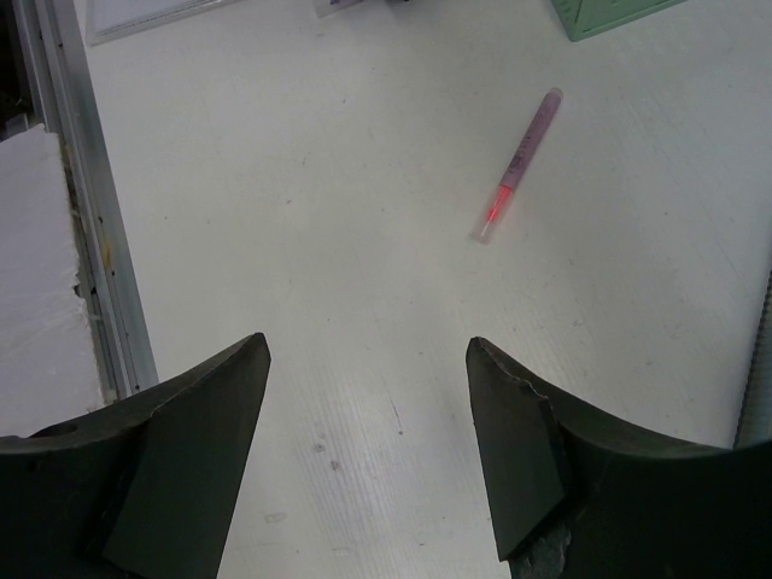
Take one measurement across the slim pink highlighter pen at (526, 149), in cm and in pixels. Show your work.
Actual size ≈ 12.4 cm
Edge pixels: (480, 240), (558, 89)
Size in the image = √((558 - 480)² + (240 - 89)²) = 170 px
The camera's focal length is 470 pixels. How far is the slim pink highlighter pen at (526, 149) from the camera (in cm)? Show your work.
Distance = focal length × actual size / size in the image = 470 × 12.4 / 170 = 34.3 cm
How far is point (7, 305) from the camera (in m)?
0.378
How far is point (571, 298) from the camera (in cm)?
30.2
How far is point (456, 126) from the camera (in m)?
0.342
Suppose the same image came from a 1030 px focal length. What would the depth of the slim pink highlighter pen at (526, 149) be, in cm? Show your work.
Distance = focal length × actual size / size in the image = 1030 × 12.4 / 170 = 75.1 cm
